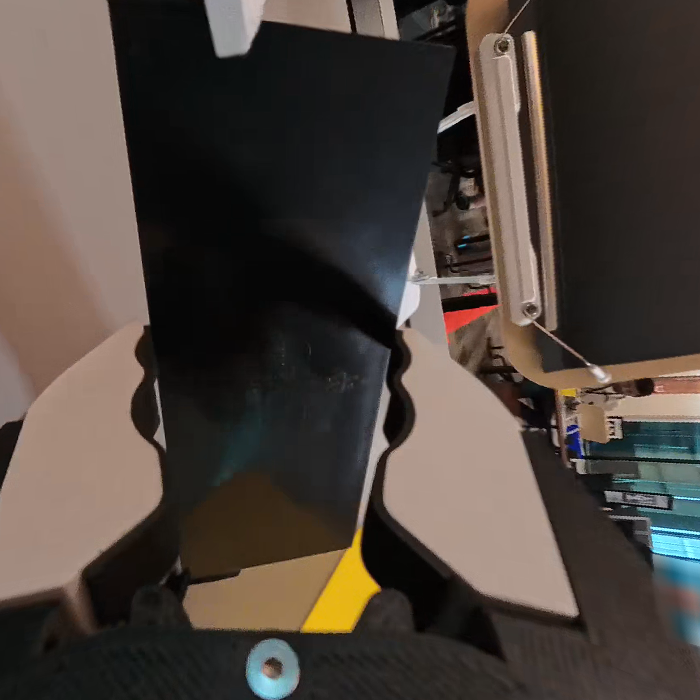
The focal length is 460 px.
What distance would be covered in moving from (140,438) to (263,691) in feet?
0.156

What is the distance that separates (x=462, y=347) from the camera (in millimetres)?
4103

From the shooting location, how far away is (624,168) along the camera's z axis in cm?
37.1

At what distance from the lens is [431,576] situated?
0.227 feet

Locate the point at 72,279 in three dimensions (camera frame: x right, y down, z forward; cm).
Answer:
(-11.7, -3.0, 17.2)

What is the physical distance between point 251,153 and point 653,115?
1.215ft

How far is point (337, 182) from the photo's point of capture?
11.0 cm

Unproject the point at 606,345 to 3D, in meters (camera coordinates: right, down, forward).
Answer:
(0.194, -0.004, 0.400)

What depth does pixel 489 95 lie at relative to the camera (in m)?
0.360

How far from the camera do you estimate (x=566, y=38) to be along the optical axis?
0.350 meters

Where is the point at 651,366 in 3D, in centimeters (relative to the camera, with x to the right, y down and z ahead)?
(22.7, 1.3, 40.5)

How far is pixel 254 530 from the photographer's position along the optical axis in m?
0.158

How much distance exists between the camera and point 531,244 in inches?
15.23

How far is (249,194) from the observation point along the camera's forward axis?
0.104m
